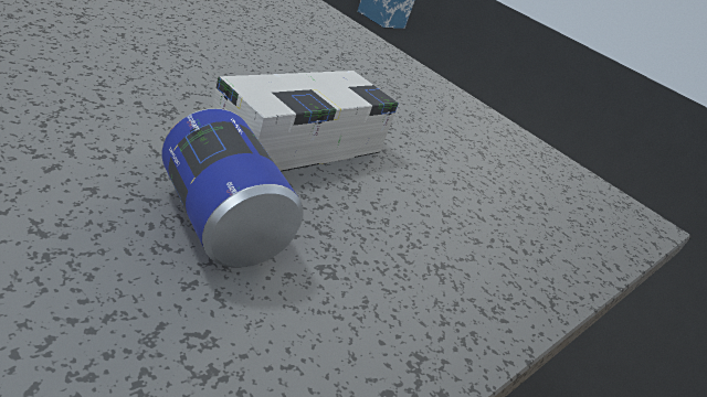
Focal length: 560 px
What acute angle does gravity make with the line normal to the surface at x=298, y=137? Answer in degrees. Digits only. 90
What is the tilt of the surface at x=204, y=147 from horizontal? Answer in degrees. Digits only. 36
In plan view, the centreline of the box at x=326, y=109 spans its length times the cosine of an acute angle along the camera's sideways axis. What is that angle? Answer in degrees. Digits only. 42
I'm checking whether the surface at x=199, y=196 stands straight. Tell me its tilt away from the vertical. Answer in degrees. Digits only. 20
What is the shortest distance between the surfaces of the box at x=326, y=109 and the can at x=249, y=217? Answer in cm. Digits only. 1.1
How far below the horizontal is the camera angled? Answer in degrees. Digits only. 32
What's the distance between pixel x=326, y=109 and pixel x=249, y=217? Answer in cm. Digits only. 18.0
